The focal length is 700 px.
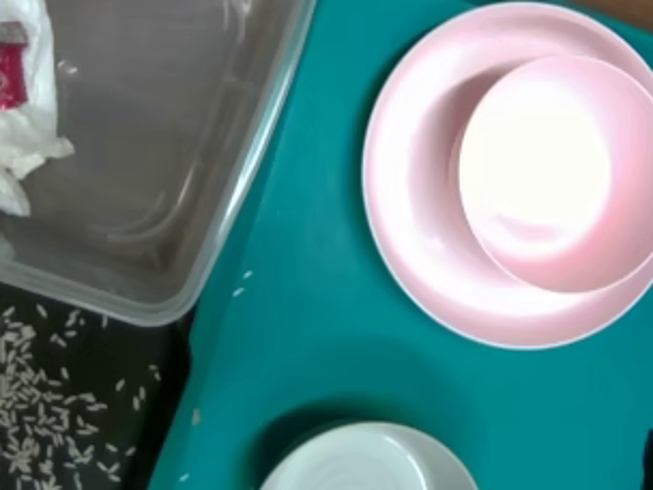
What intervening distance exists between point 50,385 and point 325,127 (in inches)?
7.67

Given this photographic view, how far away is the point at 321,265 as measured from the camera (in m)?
0.379

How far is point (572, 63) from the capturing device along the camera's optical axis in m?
0.364

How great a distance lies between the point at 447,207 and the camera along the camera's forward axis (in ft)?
1.240

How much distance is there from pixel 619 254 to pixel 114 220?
26.9cm

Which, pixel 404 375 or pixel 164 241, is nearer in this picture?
pixel 164 241

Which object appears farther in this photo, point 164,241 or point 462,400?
point 462,400

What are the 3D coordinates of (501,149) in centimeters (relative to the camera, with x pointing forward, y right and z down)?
(38.6, 9.7, -5.3)

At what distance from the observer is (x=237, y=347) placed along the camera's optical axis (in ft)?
1.225

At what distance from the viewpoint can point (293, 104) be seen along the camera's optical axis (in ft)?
1.219

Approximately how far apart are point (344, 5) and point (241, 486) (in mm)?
264

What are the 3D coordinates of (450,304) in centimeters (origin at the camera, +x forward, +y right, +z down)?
(38.0, 6.6, 3.1)

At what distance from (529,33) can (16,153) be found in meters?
0.271

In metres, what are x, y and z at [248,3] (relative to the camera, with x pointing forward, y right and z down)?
(0.364, -0.042, -0.129)

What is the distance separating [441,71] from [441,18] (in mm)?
35

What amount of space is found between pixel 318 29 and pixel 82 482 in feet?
0.876

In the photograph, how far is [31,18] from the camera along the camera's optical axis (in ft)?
1.052

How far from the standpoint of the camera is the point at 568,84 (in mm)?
376

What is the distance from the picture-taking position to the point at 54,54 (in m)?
0.349

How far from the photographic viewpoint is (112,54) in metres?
0.355
